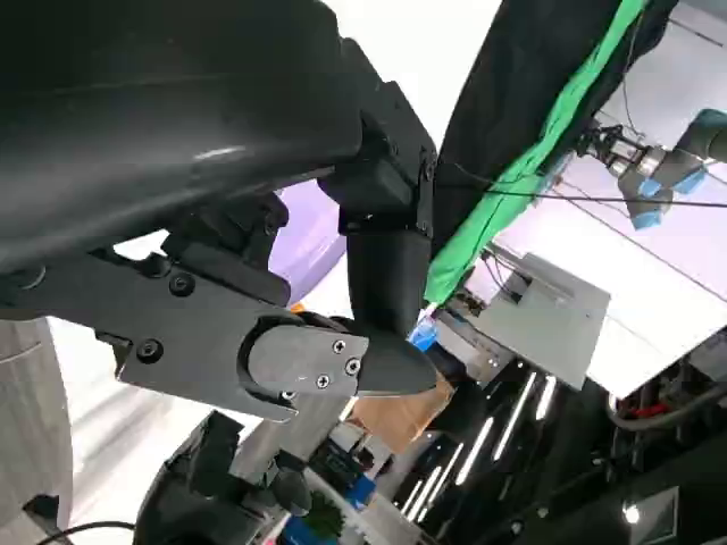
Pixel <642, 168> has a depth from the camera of 1.112 meters.
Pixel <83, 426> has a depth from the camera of 0.311 meters.
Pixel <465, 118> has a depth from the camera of 0.824 meters.
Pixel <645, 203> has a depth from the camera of 1.312 meters.
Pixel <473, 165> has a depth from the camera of 0.869 meters.
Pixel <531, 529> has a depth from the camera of 4.470 meters.
